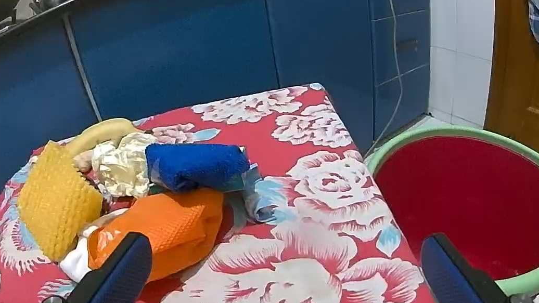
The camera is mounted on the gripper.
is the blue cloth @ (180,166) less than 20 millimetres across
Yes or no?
no
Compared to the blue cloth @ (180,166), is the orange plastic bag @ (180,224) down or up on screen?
down
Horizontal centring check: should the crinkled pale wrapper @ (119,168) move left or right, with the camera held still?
right
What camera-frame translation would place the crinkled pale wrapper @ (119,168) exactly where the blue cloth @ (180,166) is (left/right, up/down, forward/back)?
82 millimetres right, then 7 millimetres up, then 52 millimetres back
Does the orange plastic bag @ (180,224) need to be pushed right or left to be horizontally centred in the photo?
right
